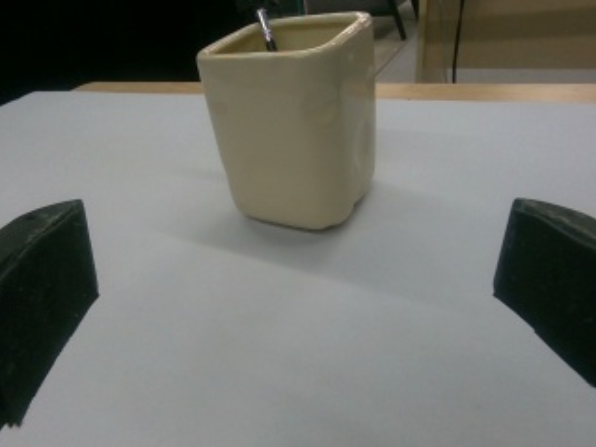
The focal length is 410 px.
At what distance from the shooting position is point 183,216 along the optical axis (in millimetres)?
282

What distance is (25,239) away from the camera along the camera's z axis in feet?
0.217

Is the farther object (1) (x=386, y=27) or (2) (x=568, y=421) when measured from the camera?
(1) (x=386, y=27)

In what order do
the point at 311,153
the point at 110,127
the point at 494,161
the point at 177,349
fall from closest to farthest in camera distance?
1. the point at 177,349
2. the point at 311,153
3. the point at 494,161
4. the point at 110,127

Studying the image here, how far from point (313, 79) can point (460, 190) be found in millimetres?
131

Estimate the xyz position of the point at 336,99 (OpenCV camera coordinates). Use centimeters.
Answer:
(1.9, -6.2, 20.4)

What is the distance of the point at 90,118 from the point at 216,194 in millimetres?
297

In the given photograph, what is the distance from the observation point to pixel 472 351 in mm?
176

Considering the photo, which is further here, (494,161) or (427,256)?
(494,161)

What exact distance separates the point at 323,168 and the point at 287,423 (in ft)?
0.418

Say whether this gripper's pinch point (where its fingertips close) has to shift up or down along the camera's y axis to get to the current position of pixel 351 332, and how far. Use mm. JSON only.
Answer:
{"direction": "down", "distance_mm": 42}

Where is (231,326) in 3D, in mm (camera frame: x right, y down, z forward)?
(-33, 51, 198)

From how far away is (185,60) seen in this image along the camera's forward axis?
138.8cm

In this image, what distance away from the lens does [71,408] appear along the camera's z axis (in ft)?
0.557

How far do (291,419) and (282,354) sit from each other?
0.100ft

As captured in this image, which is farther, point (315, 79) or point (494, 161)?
point (494, 161)

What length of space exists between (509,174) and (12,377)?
0.290 meters

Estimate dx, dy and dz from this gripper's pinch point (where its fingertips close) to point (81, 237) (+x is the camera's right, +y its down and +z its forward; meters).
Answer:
(-0.045, -0.006, -0.032)

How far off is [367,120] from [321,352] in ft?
0.453

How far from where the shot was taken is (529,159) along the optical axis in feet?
0.947

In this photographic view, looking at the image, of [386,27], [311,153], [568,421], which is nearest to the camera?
[568,421]

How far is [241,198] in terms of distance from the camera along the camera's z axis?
258 mm

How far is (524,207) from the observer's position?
86 mm

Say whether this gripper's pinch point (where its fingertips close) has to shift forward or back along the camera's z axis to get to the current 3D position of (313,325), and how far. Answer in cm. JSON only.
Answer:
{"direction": "forward", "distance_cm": 8.2}

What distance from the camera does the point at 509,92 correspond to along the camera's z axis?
1.423ft

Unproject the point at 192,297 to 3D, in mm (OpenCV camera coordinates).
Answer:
(-58, 40, 217)

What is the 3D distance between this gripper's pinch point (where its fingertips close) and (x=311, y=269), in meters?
0.112
